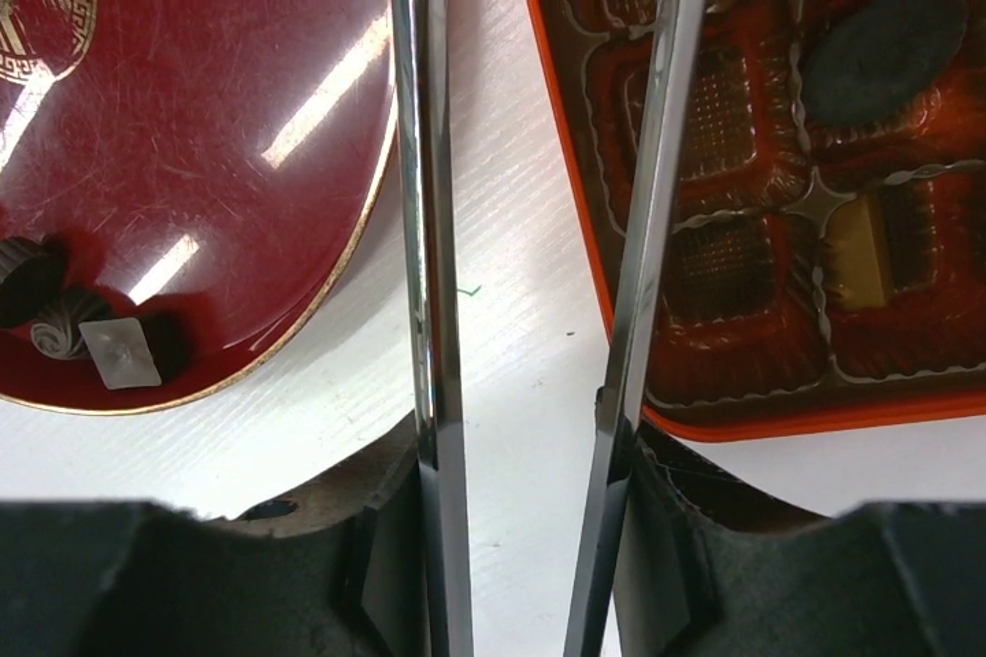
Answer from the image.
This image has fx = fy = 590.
1. Sideways bump of the round emblem with the gripper: leading edge is right or left, camera view?
Left.
2. If an object at the centre and the round emblem were listed from right to left, would the round emblem be listed after or before the centre object?
After.
